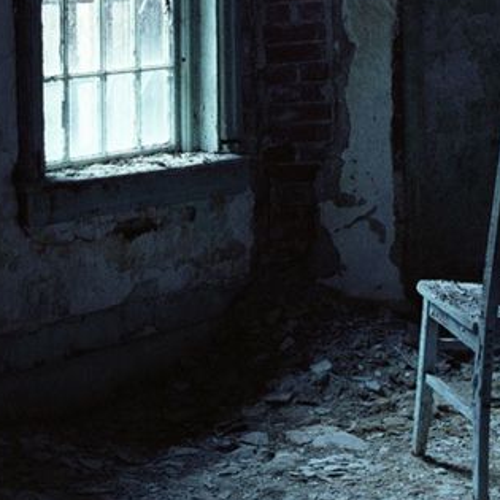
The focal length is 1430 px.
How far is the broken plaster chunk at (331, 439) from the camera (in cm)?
448.0
